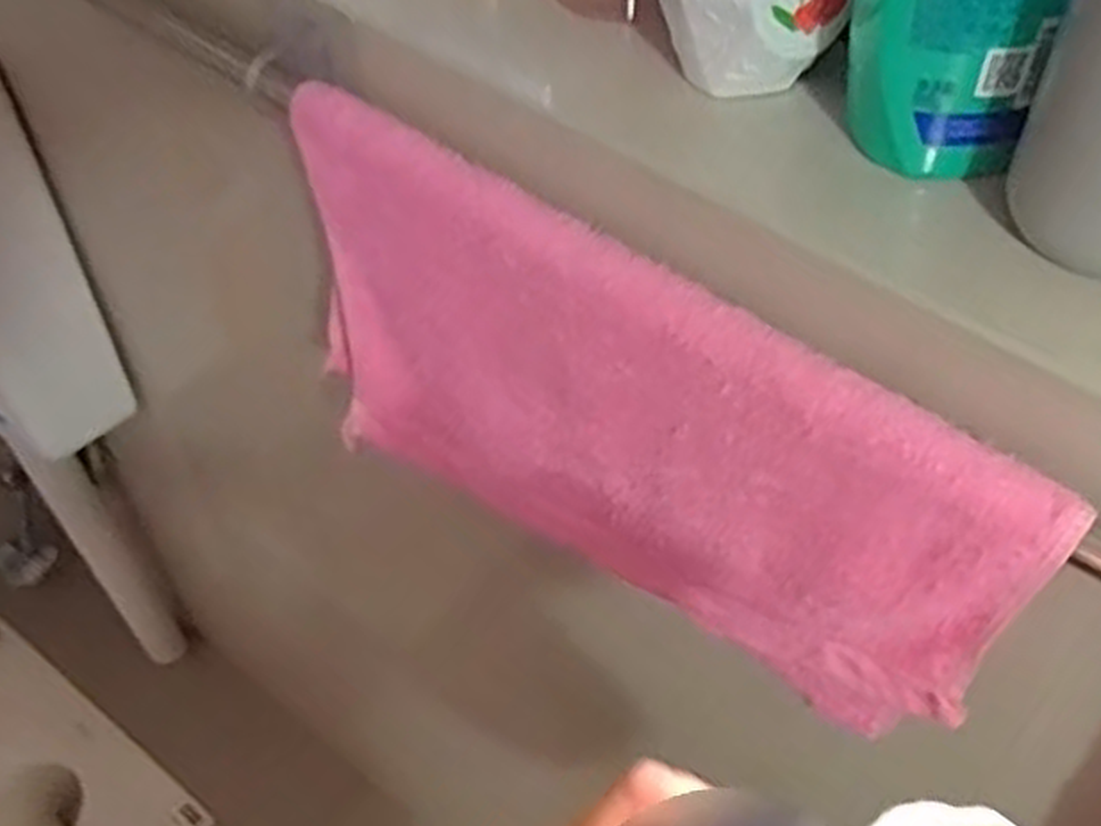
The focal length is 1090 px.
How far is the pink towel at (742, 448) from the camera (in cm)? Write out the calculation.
Opposite edges: (289, 101), (1080, 544)
Physical span ≈ 40.8 cm
Span in the image = √((1080 - 289)² + (544 - 101)²) = 907 px
Depth = focal length · physical span / span in the image = 1090 · 40.8 / 907 = 49.0 cm
